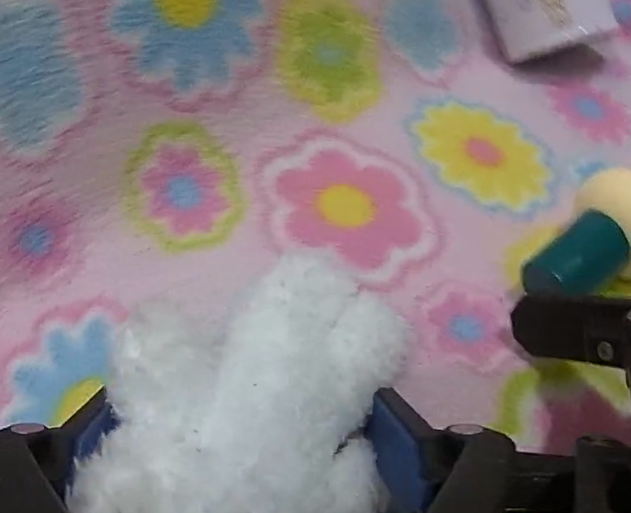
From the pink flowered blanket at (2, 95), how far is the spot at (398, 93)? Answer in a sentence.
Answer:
I'd say 0.164m.
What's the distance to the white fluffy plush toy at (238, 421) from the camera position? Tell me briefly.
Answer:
0.123m or so.
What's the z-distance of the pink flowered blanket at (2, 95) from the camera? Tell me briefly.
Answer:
Close to 0.181m.
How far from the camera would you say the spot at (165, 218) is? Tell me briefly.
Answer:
0.215m from the camera.
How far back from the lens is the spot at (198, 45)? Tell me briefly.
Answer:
Roughly 0.216m from the viewpoint.
